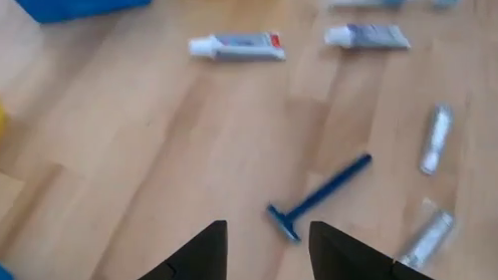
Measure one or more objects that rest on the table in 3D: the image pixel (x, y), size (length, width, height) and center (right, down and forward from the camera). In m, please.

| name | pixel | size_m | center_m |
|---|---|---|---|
| small toothpaste tube | [248, 46] | [0.098, 0.030, 0.021] | [-0.012, -0.093, 0.354] |

